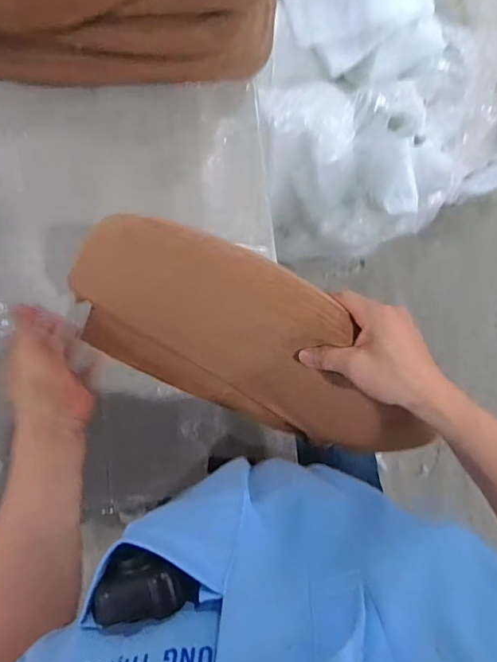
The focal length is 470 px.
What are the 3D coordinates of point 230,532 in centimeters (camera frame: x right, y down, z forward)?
(-1.1, 12.7, 29.5)

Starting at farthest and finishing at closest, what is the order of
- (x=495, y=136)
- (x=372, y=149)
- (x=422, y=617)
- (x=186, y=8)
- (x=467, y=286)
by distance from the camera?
1. (x=467, y=286)
2. (x=495, y=136)
3. (x=372, y=149)
4. (x=186, y=8)
5. (x=422, y=617)

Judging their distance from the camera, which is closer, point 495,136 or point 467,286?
point 495,136

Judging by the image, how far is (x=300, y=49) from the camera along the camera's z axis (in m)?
1.138

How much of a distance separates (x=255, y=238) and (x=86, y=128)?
0.980 feet

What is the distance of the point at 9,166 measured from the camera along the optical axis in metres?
0.712

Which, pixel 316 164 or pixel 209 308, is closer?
pixel 209 308

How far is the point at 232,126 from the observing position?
0.743 meters

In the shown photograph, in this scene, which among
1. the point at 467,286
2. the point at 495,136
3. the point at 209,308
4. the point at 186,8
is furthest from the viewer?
the point at 467,286

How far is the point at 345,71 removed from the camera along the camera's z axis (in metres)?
1.193

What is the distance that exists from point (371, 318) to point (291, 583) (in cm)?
26.3

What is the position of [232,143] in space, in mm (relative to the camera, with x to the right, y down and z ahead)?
(-24, -289, 741)

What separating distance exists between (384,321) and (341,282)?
3.475 ft

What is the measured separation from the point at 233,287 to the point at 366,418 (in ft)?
0.752

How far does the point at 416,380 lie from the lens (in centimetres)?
43.1

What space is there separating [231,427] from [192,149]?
422 millimetres

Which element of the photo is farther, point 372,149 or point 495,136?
point 495,136

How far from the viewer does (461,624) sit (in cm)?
23.1

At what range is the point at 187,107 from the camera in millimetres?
737

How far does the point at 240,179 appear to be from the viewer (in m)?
0.738

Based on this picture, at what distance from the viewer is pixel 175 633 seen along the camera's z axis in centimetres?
24.2

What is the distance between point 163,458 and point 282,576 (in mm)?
419

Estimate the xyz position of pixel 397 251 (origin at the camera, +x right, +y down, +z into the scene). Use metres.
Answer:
(0.470, -0.250, 1.503)
